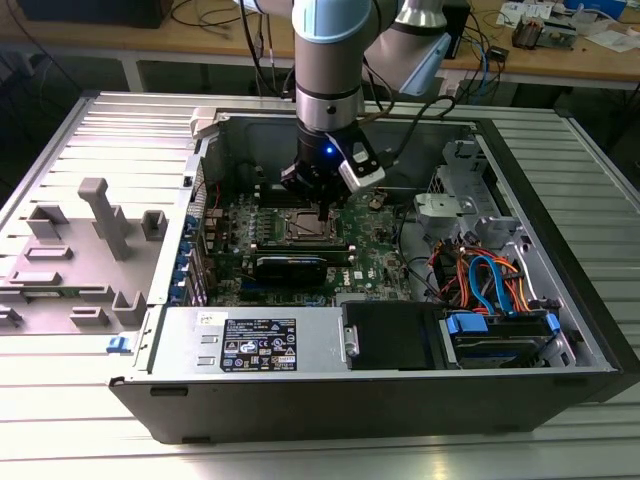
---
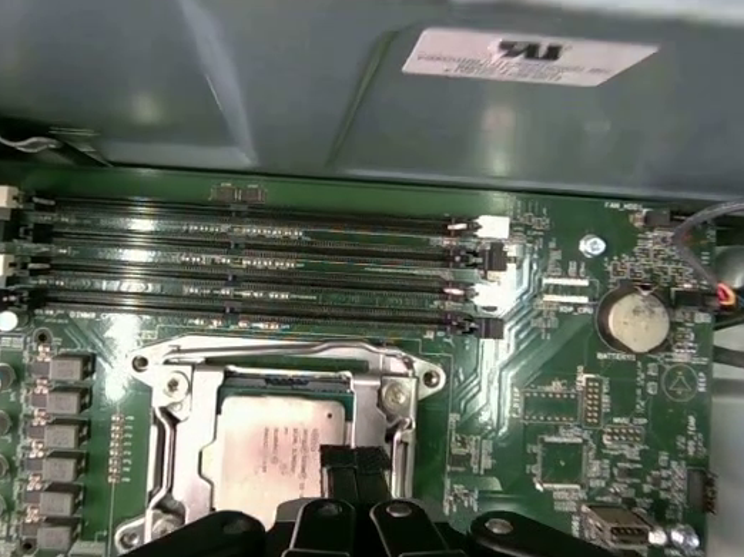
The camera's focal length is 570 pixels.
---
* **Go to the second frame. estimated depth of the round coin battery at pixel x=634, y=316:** 18.1cm.
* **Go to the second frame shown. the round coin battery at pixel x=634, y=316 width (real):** 2.4cm.
